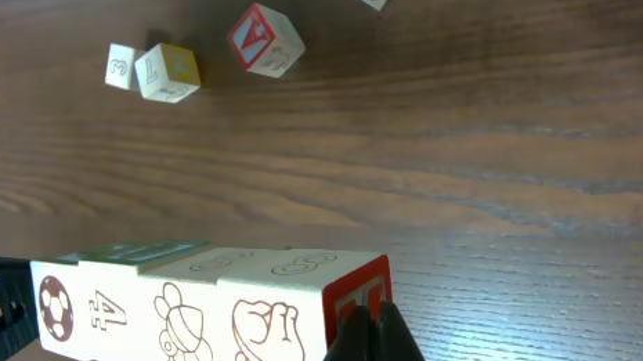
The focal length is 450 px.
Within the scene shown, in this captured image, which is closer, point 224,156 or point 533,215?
point 533,215

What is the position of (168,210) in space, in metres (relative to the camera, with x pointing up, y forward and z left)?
(-0.024, 0.367, 0.120)

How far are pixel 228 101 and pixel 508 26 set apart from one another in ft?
0.635

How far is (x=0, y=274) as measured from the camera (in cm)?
16.3

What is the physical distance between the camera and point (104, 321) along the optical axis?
13.1cm

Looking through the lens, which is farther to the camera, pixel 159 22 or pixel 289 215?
pixel 159 22

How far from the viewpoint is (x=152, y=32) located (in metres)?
0.370

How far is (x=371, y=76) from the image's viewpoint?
0.860 feet

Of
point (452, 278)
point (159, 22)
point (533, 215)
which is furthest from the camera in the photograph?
point (159, 22)

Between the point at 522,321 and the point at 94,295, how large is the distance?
19.1 centimetres

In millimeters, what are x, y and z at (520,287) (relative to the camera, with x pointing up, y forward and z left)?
(-54, 219, -101)

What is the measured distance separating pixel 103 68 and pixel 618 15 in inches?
15.42

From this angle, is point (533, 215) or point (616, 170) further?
point (533, 215)

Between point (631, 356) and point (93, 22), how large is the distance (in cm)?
46.3

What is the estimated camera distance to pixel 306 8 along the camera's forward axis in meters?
0.286

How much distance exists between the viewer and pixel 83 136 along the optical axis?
1.403 ft

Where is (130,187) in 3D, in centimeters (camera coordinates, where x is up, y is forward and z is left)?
(-0.6, 39.2, 15.9)

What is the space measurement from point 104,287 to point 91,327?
15 mm

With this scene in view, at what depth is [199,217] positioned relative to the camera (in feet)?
1.137

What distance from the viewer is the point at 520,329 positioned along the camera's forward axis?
0.220 meters

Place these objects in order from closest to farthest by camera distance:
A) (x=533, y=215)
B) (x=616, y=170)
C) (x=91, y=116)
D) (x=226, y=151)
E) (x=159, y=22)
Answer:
(x=616, y=170), (x=533, y=215), (x=226, y=151), (x=159, y=22), (x=91, y=116)

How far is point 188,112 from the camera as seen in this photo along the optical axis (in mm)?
350

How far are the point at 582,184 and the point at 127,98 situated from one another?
34.9 cm
